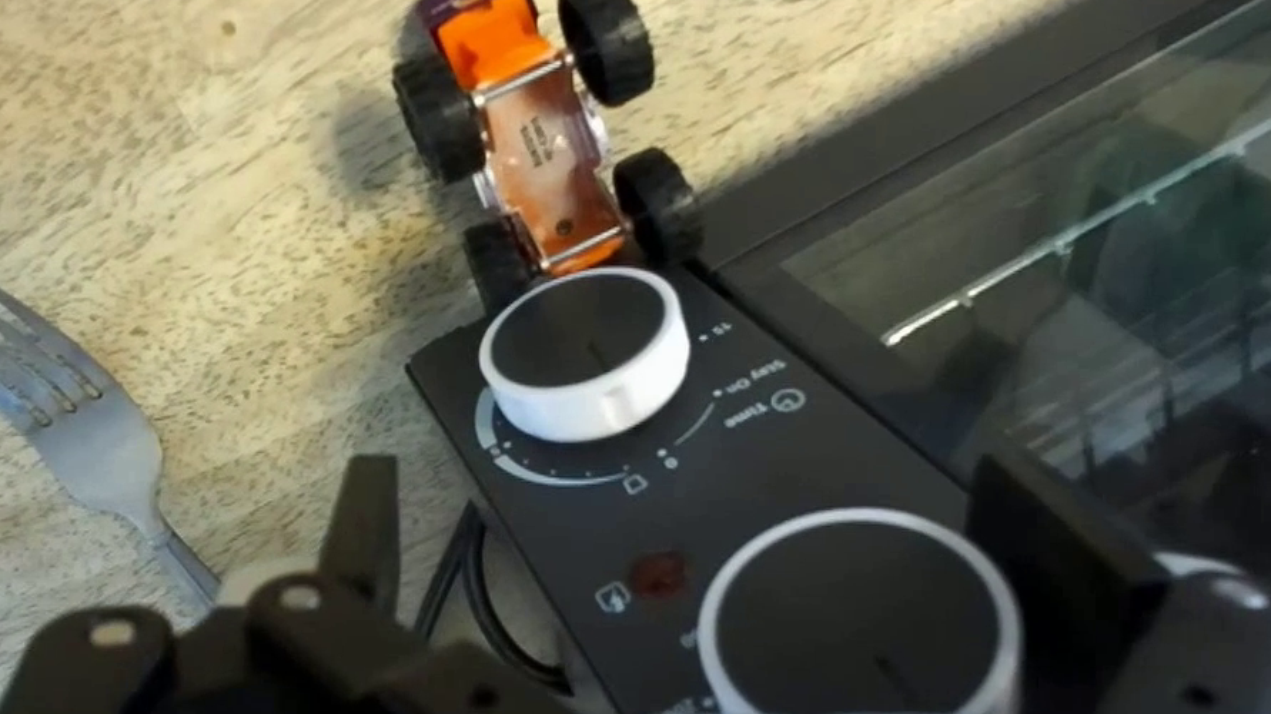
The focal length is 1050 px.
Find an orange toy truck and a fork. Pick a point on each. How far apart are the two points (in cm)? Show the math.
Orange toy truck: at (544, 131), depth ≈ 23.7 cm
Fork: at (80, 429), depth ≈ 25.8 cm
Offset across the image ≈ 13.3 cm
Depth offset = 25.8 - 23.7 = 2.1 cm
Distance = √(offset across the image² + depth offset²) = √(13.3² + 2.1²) = 13.5 cm
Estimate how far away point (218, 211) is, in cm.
25.2
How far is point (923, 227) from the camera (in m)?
0.241
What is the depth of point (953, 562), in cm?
14.7
